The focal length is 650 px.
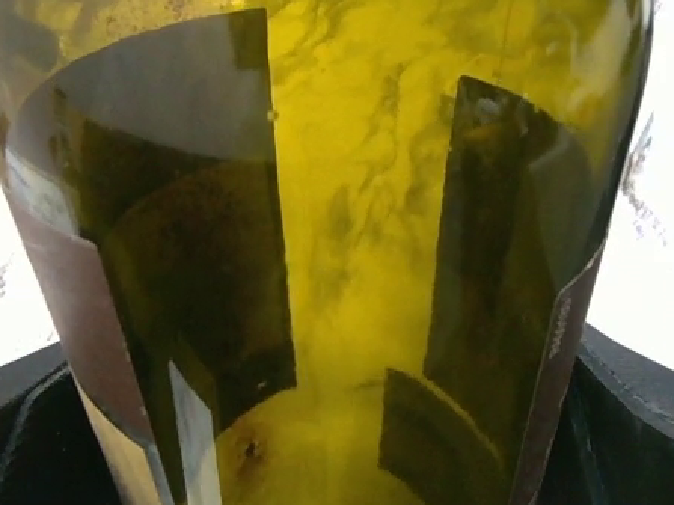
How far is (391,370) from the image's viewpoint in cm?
6.8

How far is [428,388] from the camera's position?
7.0 centimetres

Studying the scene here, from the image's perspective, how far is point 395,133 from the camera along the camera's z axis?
0.057 m

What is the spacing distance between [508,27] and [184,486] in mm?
60

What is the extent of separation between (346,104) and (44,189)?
0.099 ft

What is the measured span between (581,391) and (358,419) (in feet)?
0.150

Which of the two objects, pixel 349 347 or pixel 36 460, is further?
pixel 36 460

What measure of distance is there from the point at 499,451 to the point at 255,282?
0.038 metres

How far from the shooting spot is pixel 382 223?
0.199 ft

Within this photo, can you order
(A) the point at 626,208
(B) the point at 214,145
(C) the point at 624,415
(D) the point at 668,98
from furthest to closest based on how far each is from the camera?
(D) the point at 668,98 > (A) the point at 626,208 > (C) the point at 624,415 > (B) the point at 214,145

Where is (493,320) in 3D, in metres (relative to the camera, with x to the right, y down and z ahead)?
(0.017, 0.007, 0.069)

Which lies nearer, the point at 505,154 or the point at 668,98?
the point at 505,154

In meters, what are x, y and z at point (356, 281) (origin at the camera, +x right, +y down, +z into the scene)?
(0.002, 0.003, 0.063)

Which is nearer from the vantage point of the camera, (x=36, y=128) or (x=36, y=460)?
(x=36, y=128)

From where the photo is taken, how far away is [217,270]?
62mm

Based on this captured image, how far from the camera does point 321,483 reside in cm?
7.4

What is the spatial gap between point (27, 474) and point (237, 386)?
0.038 m

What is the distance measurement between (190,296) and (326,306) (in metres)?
0.013

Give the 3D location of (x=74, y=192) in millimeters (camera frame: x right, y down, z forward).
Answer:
(-24, -6, 61)

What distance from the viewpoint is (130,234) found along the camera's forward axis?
0.201 ft

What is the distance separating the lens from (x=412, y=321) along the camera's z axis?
6.6 centimetres

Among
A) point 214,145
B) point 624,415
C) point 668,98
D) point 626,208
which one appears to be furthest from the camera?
point 668,98

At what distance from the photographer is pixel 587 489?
9.9 cm
